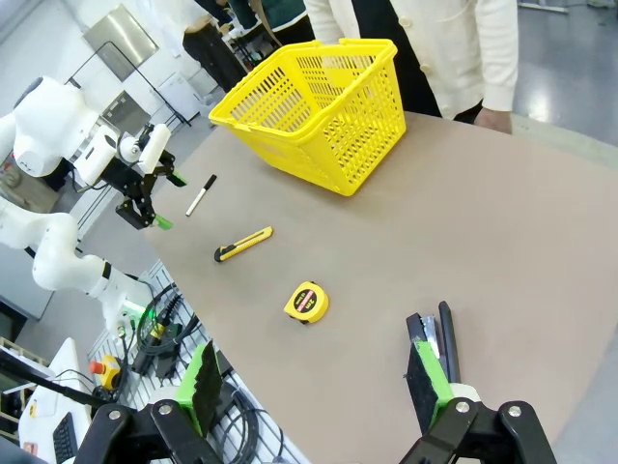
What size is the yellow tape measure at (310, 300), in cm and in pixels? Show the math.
Physical size ~ 5.8 cm
Edge pixels: (298, 319), (320, 287)
Apparent size = sqrt((320 - 298)**2 + (319 - 287)**2) = 39 px
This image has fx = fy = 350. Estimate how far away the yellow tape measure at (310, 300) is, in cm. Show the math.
Distance from the camera = focal length * physical size / apparent size = 350 * 5.8 / 39 = 52.1 cm
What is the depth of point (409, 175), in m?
0.583
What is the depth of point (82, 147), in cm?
42.8
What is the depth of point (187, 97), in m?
4.040
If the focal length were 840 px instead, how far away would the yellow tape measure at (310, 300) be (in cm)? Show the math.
Distance from the camera = focal length * physical size / apparent size = 840 * 5.8 / 39 = 124.9 cm
